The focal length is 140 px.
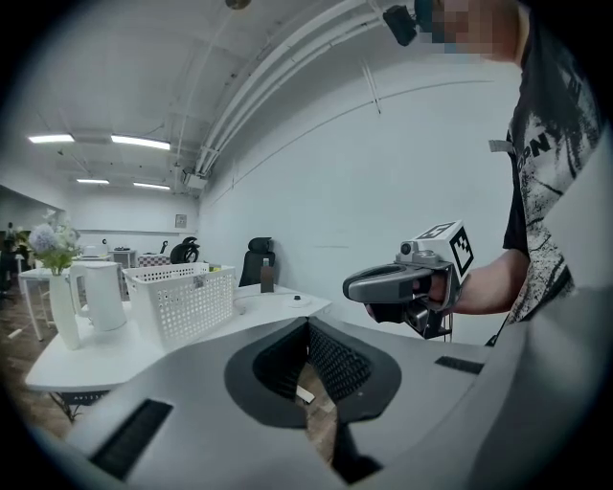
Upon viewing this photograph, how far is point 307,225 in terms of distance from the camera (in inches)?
47.42

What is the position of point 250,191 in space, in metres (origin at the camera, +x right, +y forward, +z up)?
(-0.796, 1.925, 0.789)

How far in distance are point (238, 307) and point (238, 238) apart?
5.685 ft

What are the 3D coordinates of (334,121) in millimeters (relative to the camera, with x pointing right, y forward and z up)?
(245, 1001, 1083)

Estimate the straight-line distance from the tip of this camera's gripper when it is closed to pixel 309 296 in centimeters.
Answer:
79.7

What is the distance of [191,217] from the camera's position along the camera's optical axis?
4949 mm

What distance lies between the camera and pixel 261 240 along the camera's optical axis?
58.21 inches

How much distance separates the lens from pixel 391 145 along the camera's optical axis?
2.408 ft

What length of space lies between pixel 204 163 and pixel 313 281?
3.568 meters

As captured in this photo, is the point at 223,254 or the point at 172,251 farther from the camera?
the point at 223,254

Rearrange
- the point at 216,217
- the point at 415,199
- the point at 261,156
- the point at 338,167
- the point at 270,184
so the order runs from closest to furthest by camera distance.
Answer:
the point at 415,199
the point at 338,167
the point at 270,184
the point at 261,156
the point at 216,217

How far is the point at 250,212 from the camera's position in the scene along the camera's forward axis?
1901 millimetres

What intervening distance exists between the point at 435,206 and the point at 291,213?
1.103 m

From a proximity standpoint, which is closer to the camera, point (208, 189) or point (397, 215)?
point (397, 215)

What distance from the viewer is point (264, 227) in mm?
1639

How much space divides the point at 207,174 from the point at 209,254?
2269 mm

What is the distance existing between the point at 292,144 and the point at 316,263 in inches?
49.93

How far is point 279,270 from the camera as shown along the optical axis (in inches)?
57.41

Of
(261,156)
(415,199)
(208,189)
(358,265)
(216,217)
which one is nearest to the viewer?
(415,199)

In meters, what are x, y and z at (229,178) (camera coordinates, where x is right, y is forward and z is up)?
(-1.560, 2.588, 1.396)

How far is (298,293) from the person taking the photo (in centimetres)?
91.4

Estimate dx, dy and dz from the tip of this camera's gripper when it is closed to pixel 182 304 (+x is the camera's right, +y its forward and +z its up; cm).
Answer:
(-35.3, 20.6, -10.9)

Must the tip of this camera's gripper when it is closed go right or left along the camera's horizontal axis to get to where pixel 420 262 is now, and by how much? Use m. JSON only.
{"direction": "right", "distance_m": 0.150}

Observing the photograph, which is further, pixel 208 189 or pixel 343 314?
pixel 208 189

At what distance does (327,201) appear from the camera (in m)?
1.073

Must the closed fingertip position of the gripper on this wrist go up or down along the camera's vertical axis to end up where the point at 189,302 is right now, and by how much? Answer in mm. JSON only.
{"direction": "down", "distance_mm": 110}

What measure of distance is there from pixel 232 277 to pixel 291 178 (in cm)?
114.4
